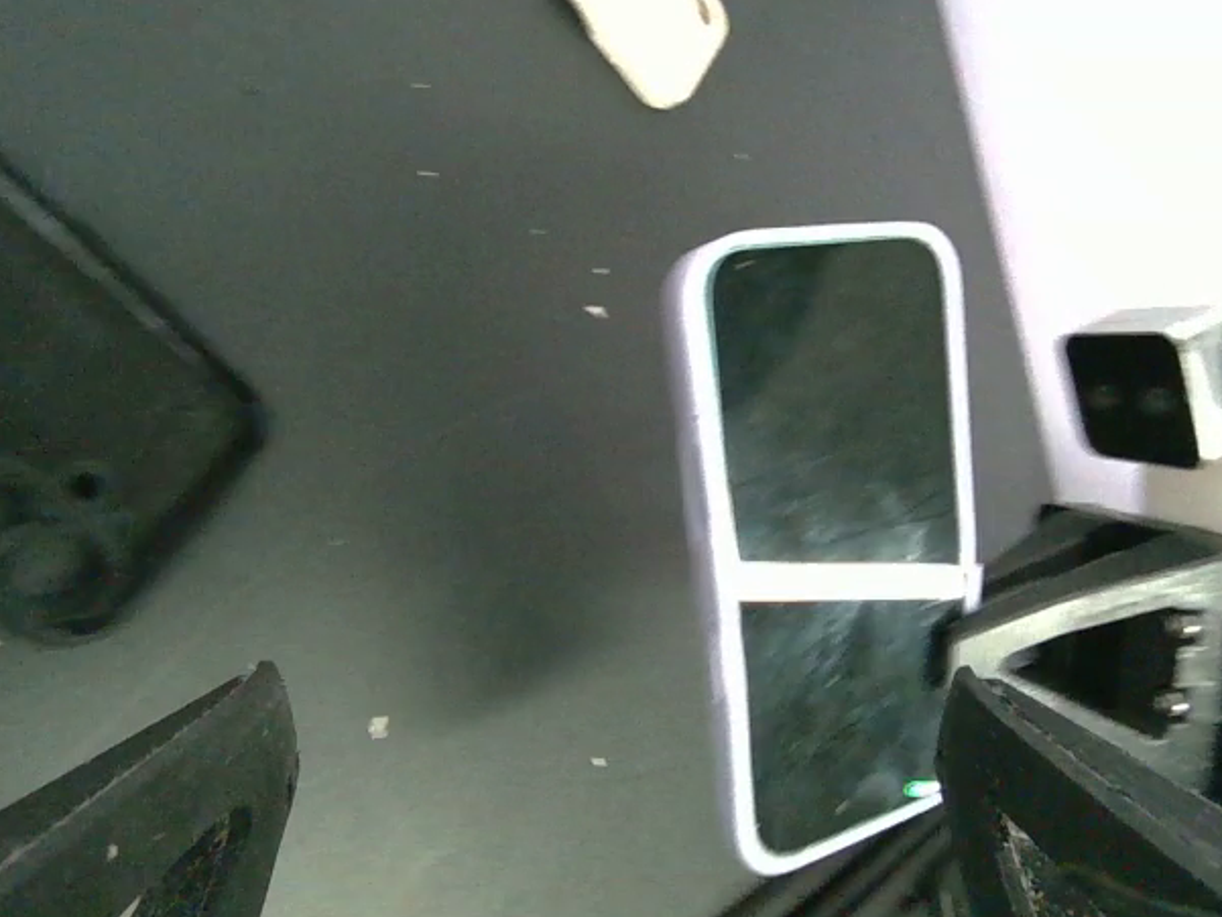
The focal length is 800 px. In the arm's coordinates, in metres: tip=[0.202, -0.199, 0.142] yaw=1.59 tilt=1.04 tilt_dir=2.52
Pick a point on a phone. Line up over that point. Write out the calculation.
Phone: at (816, 336)
Where the gripper would land: (212, 710)
Error right in the picture ≈ 0.074 m
Error up in the picture ≈ 0.081 m
Picture right, in the arm's axes = (cos(yaw), sin(yaw)) = (cos(1.59), sin(1.59)) = (-0.019, 1.000)
Picture up, in the arm's axes = (-sin(yaw), cos(yaw)) = (-1.000, -0.019)
Move = error right × picture right + error up × picture up = 0.074 × (-0.019, 1.000) + 0.081 × (-1.000, -0.019) = (-0.082, 0.072) m
New position = tip + move = (0.202, -0.199) + (-0.082, 0.072) = (0.120, -0.127) m
Length of the move = √((-0.082)² + 0.072²) = 0.109 m
Lined up before moving (within 0.02 m)? 0.109 ≥ 0.02, so no
